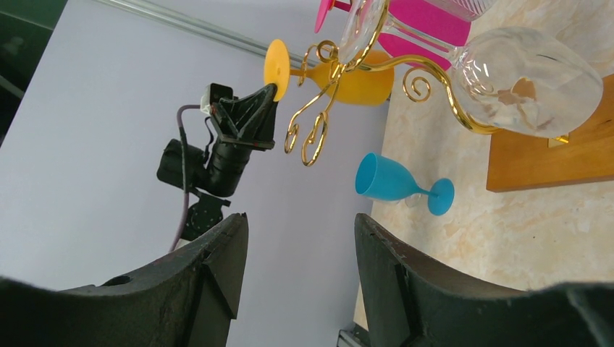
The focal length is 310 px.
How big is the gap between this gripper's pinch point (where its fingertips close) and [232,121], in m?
0.337

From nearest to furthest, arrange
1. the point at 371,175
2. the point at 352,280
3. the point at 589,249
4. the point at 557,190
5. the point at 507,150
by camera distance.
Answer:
the point at 589,249 → the point at 557,190 → the point at 507,150 → the point at 371,175 → the point at 352,280

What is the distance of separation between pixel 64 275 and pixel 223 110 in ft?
1.967

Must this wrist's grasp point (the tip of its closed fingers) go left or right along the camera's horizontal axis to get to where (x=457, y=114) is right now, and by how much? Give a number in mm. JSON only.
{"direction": "right", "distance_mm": 176}

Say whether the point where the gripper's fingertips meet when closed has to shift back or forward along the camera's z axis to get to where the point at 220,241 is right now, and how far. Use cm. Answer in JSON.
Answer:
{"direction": "back", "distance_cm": 4.5}

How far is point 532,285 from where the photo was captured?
39.2 cm

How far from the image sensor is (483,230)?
49.0 cm

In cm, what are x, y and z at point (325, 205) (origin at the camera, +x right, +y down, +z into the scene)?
(5.3, 8.8, 91.4)

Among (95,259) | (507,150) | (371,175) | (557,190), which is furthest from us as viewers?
(95,259)

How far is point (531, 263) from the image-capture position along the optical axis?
1.314 feet

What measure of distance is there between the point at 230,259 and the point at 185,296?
0.041 meters

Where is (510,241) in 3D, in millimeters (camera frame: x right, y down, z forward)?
(287, 93, 439)

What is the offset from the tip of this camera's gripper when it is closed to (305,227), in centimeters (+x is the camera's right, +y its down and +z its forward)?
(0.0, 12.6, 73.8)

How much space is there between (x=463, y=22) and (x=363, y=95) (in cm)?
14.3

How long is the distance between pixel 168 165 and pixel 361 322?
60.1cm

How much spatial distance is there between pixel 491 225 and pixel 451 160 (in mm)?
170

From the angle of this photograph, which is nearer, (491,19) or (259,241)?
(491,19)

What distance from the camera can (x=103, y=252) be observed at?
29.21 inches

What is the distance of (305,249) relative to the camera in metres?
0.877

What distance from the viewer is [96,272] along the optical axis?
73.2 cm

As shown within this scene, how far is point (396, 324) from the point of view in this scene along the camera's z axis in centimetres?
8.2

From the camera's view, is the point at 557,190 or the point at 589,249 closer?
the point at 589,249

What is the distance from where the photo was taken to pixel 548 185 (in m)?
0.400

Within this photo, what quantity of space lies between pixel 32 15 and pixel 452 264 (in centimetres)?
217.9

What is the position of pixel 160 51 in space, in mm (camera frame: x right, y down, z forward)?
(-403, -340, 853)

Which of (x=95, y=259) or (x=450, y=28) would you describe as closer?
(x=450, y=28)

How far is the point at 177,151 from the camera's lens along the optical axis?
0.472m
